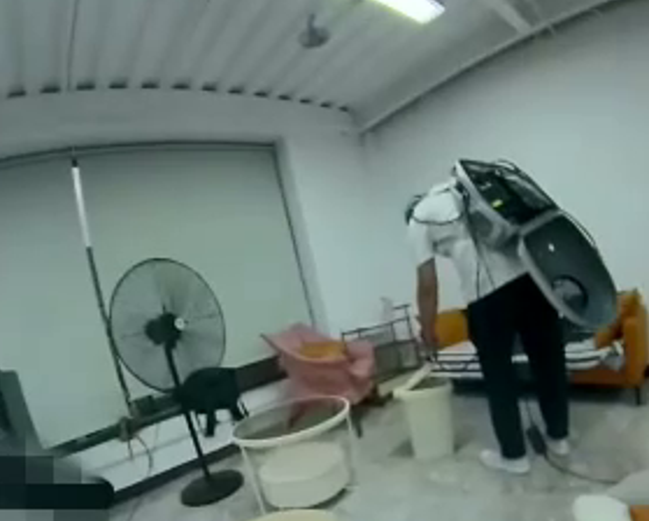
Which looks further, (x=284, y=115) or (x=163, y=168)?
(x=284, y=115)

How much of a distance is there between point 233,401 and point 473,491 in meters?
1.823

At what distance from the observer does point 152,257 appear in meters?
2.643

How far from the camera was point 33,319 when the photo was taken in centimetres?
202.6

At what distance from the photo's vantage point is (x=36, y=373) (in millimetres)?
1930

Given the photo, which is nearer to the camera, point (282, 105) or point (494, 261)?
point (494, 261)

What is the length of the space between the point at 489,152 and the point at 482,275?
2039 millimetres

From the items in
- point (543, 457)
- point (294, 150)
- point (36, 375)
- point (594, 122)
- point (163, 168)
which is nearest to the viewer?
point (543, 457)

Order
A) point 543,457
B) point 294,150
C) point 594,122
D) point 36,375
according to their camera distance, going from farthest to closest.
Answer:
1. point 294,150
2. point 594,122
3. point 36,375
4. point 543,457

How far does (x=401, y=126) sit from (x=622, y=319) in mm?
2739

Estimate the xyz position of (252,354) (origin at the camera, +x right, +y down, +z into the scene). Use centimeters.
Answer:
(-63.3, 79.5, 292.6)

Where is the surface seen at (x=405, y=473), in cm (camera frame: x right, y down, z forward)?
(43.1, 106.6, 153.1)

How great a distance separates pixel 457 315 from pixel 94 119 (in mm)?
3328

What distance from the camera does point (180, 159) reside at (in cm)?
299.3

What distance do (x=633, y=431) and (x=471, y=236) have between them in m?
1.386

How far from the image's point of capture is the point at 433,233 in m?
1.549

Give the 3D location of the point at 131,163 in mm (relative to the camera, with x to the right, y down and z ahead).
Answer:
(-1526, -847, 2733)

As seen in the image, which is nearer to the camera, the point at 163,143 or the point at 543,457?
the point at 543,457

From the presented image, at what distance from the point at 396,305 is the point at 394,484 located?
2.243 metres

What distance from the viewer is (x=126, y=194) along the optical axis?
8.696ft

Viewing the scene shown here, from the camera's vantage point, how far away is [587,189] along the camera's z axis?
2.389 meters

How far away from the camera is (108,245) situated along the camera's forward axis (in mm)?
2470

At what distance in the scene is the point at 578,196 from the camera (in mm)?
2445
